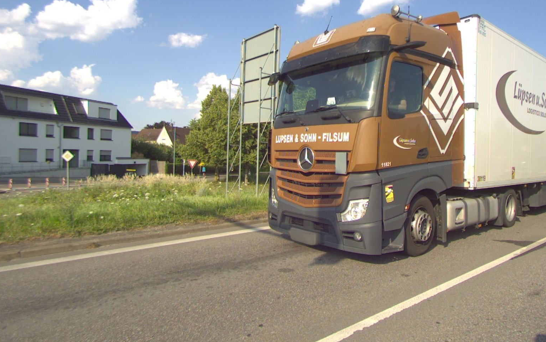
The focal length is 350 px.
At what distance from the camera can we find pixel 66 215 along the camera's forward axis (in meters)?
6.65

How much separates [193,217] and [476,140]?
226 inches

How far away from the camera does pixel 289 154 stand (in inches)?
226

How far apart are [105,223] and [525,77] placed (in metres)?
9.30

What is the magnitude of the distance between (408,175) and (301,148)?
164cm

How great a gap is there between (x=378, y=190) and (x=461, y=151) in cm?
240

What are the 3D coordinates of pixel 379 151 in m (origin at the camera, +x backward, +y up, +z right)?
(-4.65, 0.25, 1.43)

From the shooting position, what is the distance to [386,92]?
4.70m

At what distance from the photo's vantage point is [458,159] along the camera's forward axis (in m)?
5.87

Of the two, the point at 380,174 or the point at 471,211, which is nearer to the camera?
the point at 380,174

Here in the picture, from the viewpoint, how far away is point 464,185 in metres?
6.25

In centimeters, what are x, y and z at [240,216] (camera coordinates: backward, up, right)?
(-803, -98, -72)

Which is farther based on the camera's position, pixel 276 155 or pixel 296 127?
pixel 276 155

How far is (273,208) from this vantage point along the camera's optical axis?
20.3 ft

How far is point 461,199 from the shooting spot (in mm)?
6070

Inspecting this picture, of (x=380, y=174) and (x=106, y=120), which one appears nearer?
(x=380, y=174)

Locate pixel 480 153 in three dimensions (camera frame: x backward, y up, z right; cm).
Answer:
(-629, 31, 384)

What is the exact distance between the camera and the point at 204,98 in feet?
133

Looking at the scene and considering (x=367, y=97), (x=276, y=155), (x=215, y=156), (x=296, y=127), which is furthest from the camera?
(x=215, y=156)

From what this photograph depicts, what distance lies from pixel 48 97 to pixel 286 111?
49.9 meters

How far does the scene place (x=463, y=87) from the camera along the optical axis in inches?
230

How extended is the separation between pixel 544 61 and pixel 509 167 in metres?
3.35

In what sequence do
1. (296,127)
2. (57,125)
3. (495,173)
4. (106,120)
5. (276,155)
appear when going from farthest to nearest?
1. (106,120)
2. (57,125)
3. (495,173)
4. (276,155)
5. (296,127)
